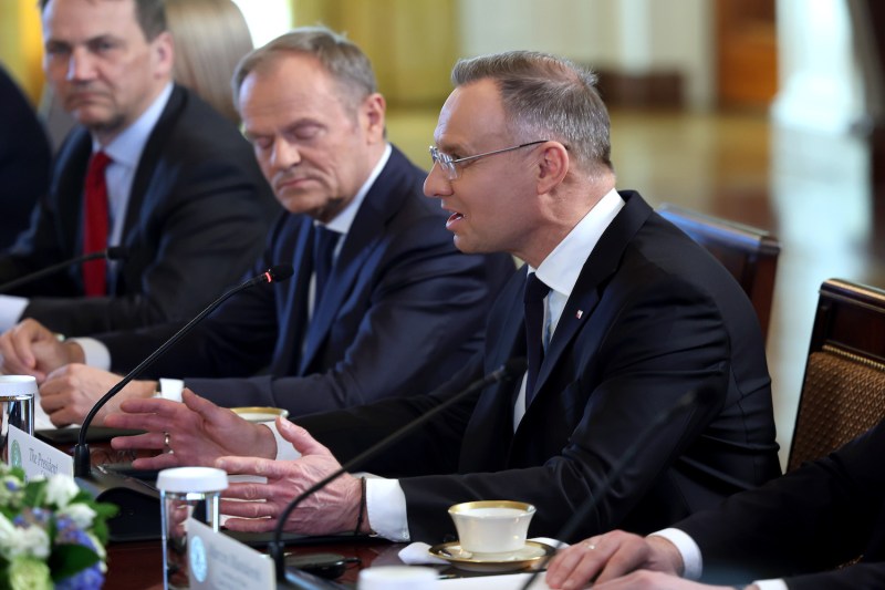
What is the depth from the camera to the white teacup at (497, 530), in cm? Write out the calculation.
Edges: (448, 512), (535, 512)
Real size across the view ≈ 10.9 cm
Size in the image = 535 - 448 = 87 px
Focal length ≈ 4300 px
Distance from the camera = focal length · real size / size in the image = 4300 · 10.9 / 87 = 538.7 cm
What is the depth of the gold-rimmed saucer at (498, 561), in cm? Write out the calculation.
Edges: (430, 554), (552, 551)
Real size across the view ≈ 15.3 cm
Size in the image = √((552 - 430)² + (554 - 551)²) = 122 px
Distance from the camera = focal length · real size / size in the image = 4300 · 15.3 / 122 = 539.3 cm
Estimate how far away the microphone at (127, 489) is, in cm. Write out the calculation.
Edges: (271, 267), (131, 541)
Real size across the view ≈ 40.0 cm
Size in the image = √((271 - 131)² + (541 - 267)²) = 308 px
Distance from the camera = focal length · real size / size in the image = 4300 · 40.0 / 308 = 558.4 cm
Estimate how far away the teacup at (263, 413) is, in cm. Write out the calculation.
Edges: (231, 411), (288, 411)
Real size across the view ≈ 8.0 cm
Size in the image = 288 - 231 = 57 px
Distance from the camera = focal length · real size / size in the image = 4300 · 8.0 / 57 = 603.5 cm
